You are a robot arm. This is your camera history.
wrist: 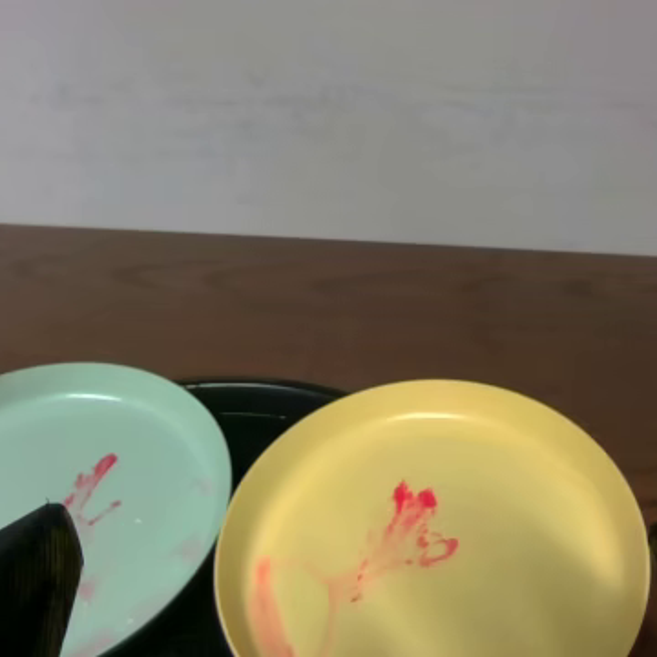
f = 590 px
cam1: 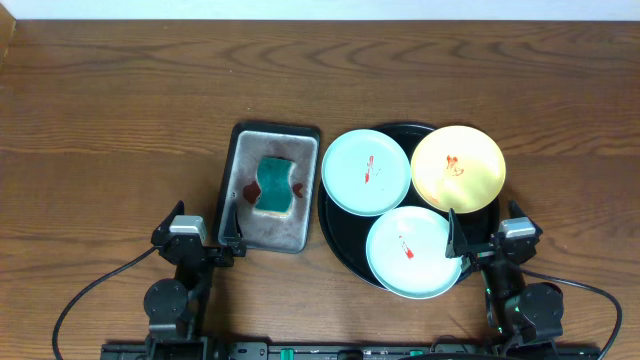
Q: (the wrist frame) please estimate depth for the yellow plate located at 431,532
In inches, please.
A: Approx. 11.1 in.
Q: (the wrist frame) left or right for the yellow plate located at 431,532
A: Right.
